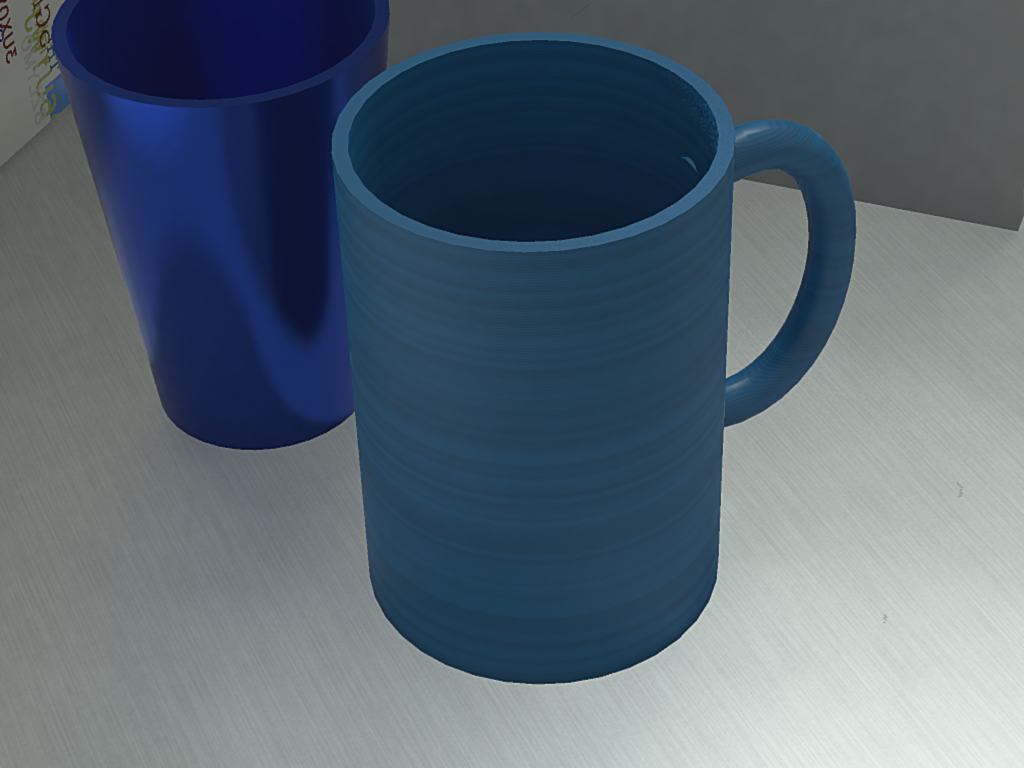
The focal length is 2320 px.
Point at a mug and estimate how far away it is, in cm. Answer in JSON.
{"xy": [557, 351], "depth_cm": 41.1}
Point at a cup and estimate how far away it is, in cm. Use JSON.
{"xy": [226, 196], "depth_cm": 47.0}
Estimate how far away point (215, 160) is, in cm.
46.3
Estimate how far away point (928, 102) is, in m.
0.568
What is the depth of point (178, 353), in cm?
50.7
